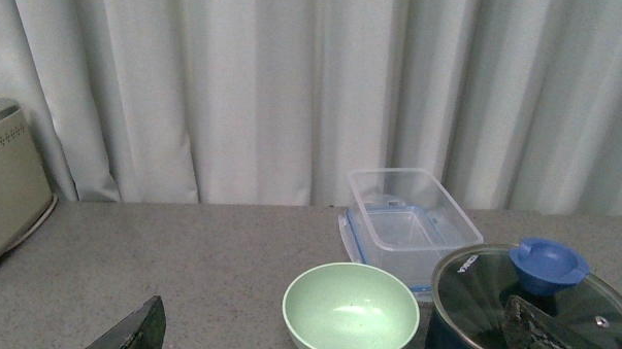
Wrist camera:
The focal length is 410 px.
Operator: The green bowl @ column 351, row 317 — how far ahead of the fingertips along the approach axis?
Robot: 26.7 cm
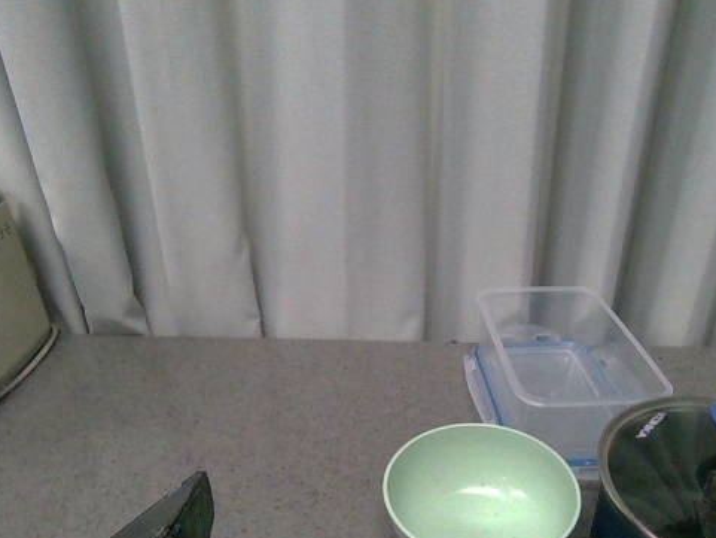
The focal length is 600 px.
Operator: The green bowl @ column 484, row 502 — how far ahead of the fingertips along the approach axis?
Robot: 26.7 cm
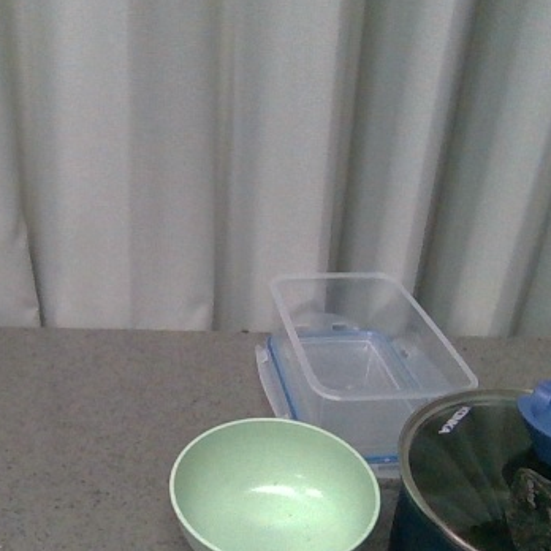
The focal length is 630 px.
Operator: The green bowl @ column 274, row 502 — how far ahead of the fingertips along the approach axis?
Robot: 26.7 cm
